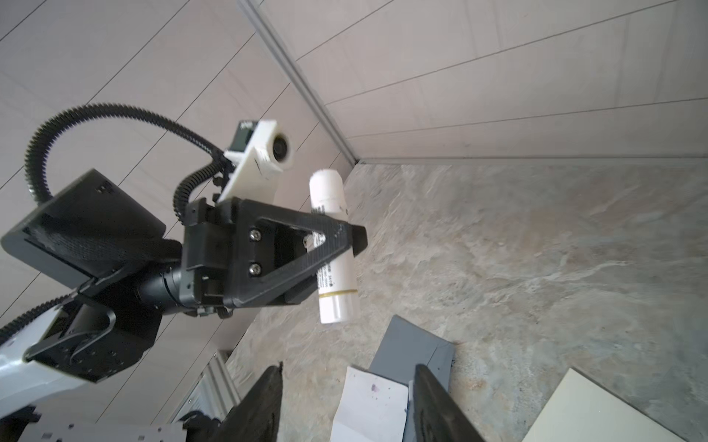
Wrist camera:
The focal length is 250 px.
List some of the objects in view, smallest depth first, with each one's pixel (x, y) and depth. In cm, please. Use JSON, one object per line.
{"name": "cream rectangular board", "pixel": [579, 409], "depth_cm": 28.2}
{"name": "white paper sheet", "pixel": [372, 408], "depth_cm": 41.4}
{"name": "gray flat box", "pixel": [404, 345], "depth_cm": 43.7}

